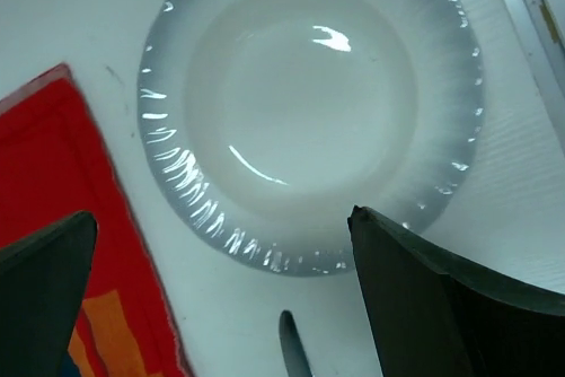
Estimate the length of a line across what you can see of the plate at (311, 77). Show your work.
Real size ≈ 22.2 cm
Opposite edges: (154, 178), (464, 10)
Apparent size = √((464 - 154)² + (178 - 10)²) = 353 px
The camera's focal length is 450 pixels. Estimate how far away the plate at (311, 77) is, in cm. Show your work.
Depth = focal length · real size / apparent size = 450 · 22.2 / 353 = 28.3 cm
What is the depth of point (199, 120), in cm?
32.2
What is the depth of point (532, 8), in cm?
24.8
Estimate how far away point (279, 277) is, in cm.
32.3
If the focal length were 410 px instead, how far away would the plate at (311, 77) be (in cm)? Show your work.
Depth = focal length · real size / apparent size = 410 · 22.2 / 353 = 25.8 cm
